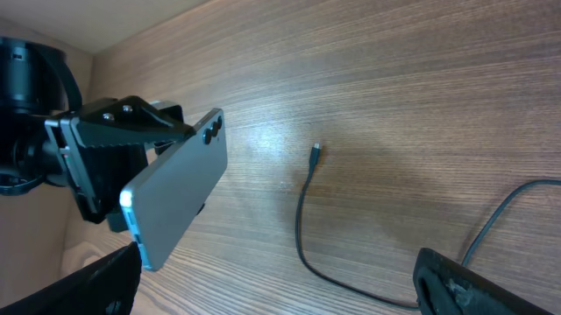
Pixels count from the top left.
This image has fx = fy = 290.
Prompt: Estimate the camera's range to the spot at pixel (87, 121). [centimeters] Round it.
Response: 20

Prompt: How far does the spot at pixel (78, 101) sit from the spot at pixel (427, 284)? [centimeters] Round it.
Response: 33

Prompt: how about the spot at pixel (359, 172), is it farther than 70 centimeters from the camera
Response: no

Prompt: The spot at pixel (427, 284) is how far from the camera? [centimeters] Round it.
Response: 9

